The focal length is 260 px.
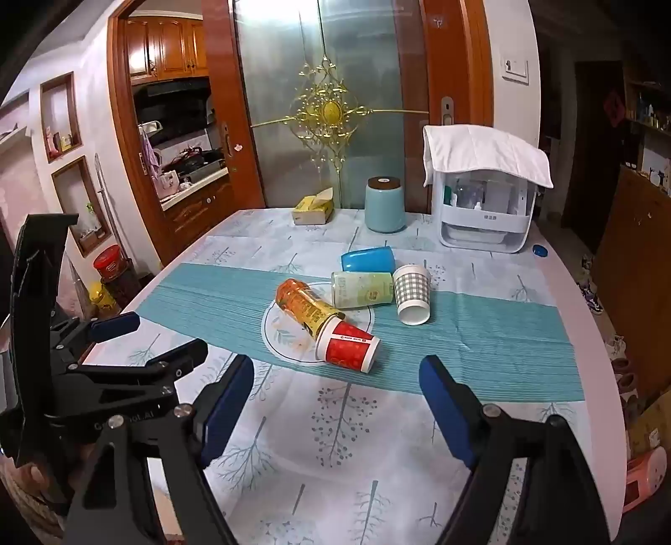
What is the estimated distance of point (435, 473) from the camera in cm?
23.4

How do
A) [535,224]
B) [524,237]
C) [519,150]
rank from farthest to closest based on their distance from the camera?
[535,224] > [524,237] > [519,150]

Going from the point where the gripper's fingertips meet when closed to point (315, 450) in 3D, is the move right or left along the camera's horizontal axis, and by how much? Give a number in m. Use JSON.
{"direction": "left", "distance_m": 0.027}

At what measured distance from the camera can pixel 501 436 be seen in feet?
0.207

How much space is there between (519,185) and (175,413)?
675mm

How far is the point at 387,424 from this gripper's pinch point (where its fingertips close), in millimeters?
231

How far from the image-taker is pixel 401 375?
1.165 ft

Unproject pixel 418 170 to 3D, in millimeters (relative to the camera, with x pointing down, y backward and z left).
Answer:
(-380, -740, -267)

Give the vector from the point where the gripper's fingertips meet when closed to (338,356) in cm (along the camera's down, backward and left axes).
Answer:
(5.8, -21.6, -0.2)

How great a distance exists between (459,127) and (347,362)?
0.539 m

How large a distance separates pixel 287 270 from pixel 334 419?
37.0cm

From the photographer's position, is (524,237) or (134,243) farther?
(134,243)

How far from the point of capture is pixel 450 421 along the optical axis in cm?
8.4

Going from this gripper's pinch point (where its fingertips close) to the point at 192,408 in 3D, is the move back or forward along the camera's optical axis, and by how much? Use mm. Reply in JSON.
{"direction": "back", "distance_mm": 54}

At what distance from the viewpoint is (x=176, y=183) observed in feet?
4.544

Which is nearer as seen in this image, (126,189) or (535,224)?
(535,224)

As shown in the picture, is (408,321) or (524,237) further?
(524,237)

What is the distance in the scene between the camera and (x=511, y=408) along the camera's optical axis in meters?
0.276

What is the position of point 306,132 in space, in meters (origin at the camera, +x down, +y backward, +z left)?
(-0.522, -0.744, 0.101)

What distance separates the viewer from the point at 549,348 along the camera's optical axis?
1.093 ft

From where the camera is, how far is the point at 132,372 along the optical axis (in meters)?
0.099

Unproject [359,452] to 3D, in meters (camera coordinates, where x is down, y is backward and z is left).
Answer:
(0.204, -0.272, -0.029)

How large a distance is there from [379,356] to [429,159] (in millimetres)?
522

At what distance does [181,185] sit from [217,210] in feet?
1.263

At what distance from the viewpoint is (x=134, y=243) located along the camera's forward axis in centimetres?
134.8

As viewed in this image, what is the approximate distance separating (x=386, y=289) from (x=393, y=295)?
1.9 centimetres

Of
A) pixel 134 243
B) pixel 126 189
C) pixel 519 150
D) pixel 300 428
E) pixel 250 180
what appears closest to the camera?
pixel 300 428
